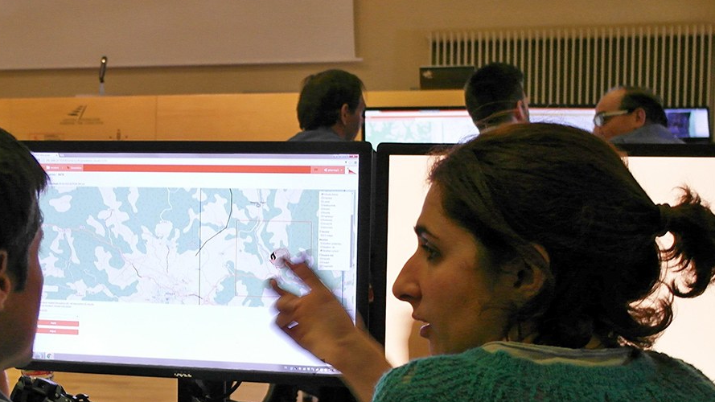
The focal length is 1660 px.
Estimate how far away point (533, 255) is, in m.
1.63
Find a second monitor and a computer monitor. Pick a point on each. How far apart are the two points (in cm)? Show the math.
Second monitor: pixel (194, 270), depth: about 223.9 cm
Computer monitor: pixel (700, 323), depth: about 213.3 cm
Offset in the image plane: about 65.2 cm
Depth offset = 223.9 - 213.3 = 10.6 cm
Distance = sqrt(offset in the image plane^2 + depth offset^2) = sqrt(65.2^2 + 10.6^2) = 66.1 cm
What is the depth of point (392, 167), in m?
2.21
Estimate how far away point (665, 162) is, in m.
2.14
